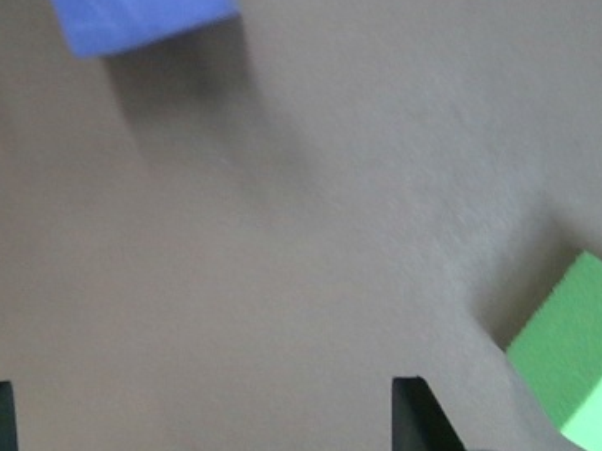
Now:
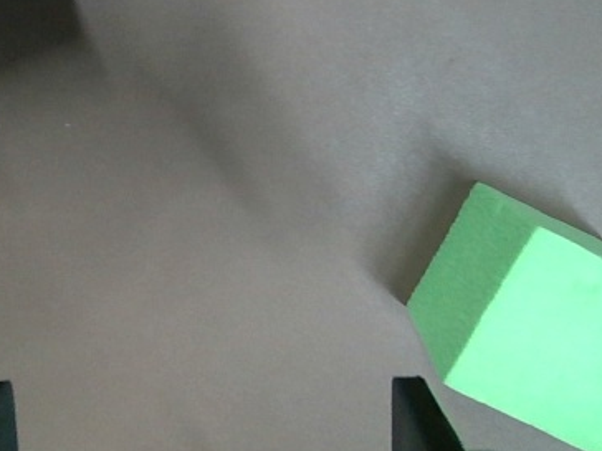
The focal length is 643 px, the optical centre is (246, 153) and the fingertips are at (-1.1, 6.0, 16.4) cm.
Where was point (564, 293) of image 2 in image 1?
out of view
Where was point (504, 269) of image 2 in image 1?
out of view
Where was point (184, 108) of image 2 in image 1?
[324, 160]
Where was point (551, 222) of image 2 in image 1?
out of view
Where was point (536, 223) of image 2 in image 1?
out of view
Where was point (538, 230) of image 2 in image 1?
out of view
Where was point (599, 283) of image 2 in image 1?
out of view
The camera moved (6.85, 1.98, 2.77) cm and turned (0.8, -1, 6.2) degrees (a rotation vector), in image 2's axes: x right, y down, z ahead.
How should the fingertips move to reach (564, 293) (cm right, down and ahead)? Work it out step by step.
Same point in image 1: out of view, so can't triangulate
Depth by eye ≈ 19.8 cm
Right of the camera = (x − centre x) × depth ÷ focal length = (564 − 246) × 19.8 ÷ 643 = 9.8 cm
Down from the camera = (y − centre y) × depth ÷ focal length = (293 − 153) × 19.8 ÷ 643 = 4.3 cm
Offset = (right, down, depth) − fingertips = (9.8, 4.3, 19.8) − (-1.1, 6.0, 16.4) = (10.9, -1.7, 3.4) cm
If I closed now, would that point be between the fingertips? no
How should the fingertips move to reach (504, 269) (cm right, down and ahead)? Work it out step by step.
Same point in image 1: out of view, so can't triangulate
Depth by eye ≈ 20.1 cm
Right of the camera = (x − centre x) × depth ÷ focal length = (504 − 246) × 20.1 ÷ 643 = 8.1 cm
Down from the camera = (y − centre y) × depth ÷ focal length = (269 − 153) × 20.1 ÷ 643 = 3.6 cm
Offset = (right, down, depth) − fingertips = (8.1, 3.6, 20.1) − (-1.1, 6.0, 16.4) = (9.2, -2.4, 3.7) cm
If I closed now, would that point be between the fingertips? no
